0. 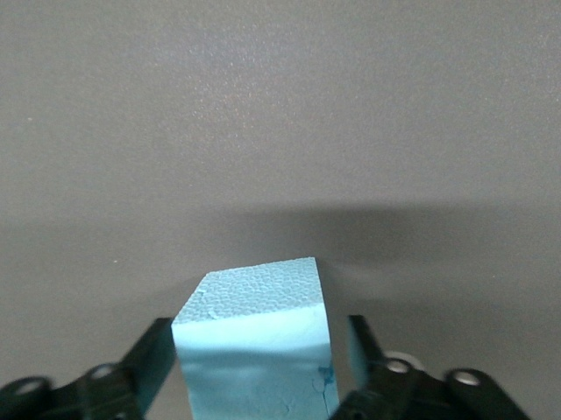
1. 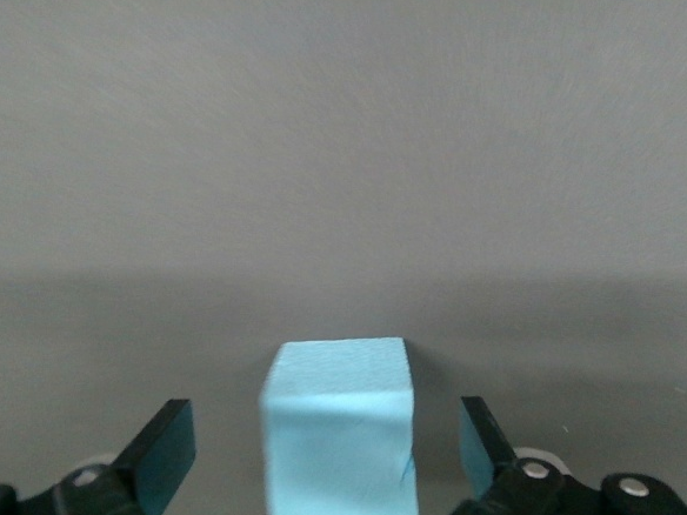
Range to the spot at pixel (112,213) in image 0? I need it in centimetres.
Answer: About 18.3 centimeters.
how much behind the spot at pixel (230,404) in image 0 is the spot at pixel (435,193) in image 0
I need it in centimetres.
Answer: About 4.9 centimeters.
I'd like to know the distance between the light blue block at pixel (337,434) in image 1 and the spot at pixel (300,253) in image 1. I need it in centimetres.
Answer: About 8.5 centimeters.
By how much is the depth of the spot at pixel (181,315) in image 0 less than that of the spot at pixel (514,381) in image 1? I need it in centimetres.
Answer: 9.7 centimeters.
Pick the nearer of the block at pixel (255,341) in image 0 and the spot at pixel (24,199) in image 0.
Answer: The block at pixel (255,341) in image 0.
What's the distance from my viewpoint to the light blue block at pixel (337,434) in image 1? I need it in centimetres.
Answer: About 17.2 centimeters.
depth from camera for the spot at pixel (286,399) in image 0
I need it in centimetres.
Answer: About 12.3 centimeters.
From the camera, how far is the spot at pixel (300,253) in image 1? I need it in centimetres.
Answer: About 21.9 centimeters.
